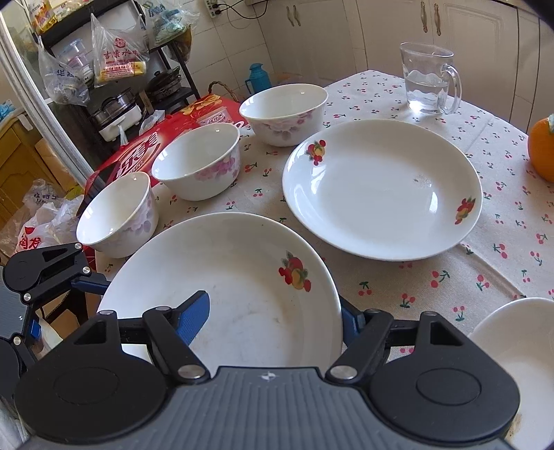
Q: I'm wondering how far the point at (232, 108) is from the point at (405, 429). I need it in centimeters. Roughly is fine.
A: Roughly 58 cm.
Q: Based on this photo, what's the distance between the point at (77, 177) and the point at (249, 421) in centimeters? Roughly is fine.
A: Roughly 98 cm.
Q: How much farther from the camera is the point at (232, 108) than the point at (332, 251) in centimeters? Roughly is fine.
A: Roughly 30 cm.
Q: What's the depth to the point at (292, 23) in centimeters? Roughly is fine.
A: Roughly 113 cm.
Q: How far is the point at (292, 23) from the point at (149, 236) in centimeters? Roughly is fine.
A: Roughly 156 cm.
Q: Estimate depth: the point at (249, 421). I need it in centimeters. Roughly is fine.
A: Roughly 4 cm.
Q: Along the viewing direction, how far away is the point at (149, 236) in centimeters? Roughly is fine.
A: Roughly 26 cm.
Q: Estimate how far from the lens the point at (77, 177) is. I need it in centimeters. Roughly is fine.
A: Roughly 71 cm.
